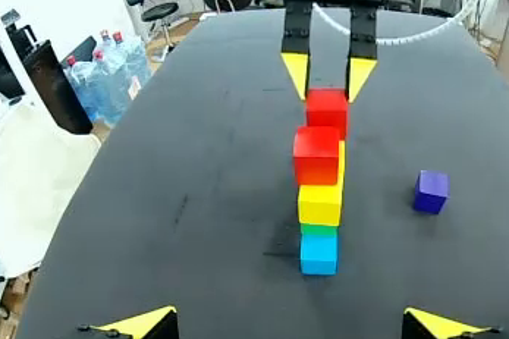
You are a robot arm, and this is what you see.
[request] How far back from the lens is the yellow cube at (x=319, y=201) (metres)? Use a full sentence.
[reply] From the viewpoint of this photo, the yellow cube at (x=319, y=201) is 0.213 m away.
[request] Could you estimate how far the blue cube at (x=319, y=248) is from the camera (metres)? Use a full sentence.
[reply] The distance from the camera to the blue cube at (x=319, y=248) is 0.254 m.
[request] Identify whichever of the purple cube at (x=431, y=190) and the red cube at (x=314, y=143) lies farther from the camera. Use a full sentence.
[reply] Looking at the purple cube at (x=431, y=190) and the red cube at (x=314, y=143), the one further back is the purple cube.
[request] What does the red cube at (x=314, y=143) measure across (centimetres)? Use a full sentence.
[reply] Width-wise, the red cube at (x=314, y=143) comes in at 2.8 cm.
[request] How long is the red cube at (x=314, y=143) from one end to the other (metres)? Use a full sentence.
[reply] At its longest, the red cube at (x=314, y=143) measures roughly 0.040 m.
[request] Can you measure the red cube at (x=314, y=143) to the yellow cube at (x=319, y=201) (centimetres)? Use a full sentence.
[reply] The distance separating the red cube at (x=314, y=143) and the yellow cube at (x=319, y=201) is roughly 4.1 cm.
